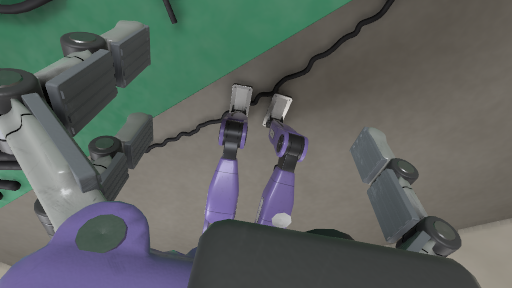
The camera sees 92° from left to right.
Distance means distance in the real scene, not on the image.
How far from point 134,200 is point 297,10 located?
6.315 ft

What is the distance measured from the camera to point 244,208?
188.1 centimetres

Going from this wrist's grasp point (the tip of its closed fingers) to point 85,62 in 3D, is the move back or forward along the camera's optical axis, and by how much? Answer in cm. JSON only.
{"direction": "back", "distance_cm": 6.9}

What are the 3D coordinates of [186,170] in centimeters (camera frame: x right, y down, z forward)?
(-45.8, 17.5, 164.6)

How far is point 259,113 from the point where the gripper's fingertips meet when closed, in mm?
1190

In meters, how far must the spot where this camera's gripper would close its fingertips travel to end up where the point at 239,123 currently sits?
0.69

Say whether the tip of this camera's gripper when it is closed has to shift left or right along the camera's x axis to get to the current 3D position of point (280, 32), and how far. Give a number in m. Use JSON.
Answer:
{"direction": "right", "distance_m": 0.033}

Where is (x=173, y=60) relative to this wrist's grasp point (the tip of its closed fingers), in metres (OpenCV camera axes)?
(-0.132, -0.114, 0.240)

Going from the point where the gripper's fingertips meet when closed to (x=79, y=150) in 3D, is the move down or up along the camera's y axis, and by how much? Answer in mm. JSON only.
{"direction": "down", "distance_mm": 19}

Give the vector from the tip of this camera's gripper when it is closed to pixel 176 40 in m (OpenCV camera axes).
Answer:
(-0.121, -0.137, 0.220)

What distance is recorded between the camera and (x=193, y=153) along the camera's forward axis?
1.54 metres

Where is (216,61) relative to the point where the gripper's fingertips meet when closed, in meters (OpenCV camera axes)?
(-0.064, -0.112, 0.238)

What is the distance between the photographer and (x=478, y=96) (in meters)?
1.21

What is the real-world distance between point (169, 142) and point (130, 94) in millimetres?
1104

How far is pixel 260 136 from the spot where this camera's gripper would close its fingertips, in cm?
128.1

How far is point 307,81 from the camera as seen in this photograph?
1204 mm

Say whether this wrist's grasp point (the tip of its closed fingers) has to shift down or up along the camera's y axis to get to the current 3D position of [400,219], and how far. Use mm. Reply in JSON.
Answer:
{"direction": "down", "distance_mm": 51}

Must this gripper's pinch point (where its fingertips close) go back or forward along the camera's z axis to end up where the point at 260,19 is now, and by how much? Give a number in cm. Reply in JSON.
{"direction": "forward", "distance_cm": 19.6}

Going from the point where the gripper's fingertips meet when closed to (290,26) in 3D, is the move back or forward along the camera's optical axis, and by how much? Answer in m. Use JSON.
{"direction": "forward", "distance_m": 0.200}

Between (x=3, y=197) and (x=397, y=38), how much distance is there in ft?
4.76
